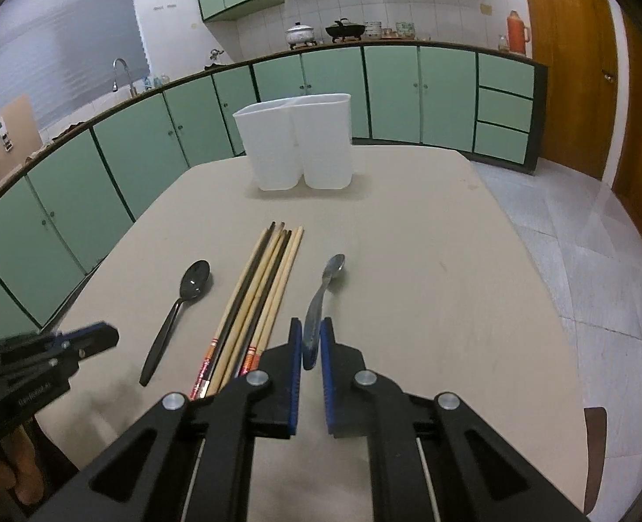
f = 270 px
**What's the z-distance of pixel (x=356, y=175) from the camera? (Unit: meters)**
0.380

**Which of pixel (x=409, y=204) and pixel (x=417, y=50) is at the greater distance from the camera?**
pixel (x=417, y=50)

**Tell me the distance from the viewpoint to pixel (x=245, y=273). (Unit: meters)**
0.257

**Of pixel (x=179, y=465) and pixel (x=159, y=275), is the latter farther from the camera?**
Yes

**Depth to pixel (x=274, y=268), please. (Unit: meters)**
0.260

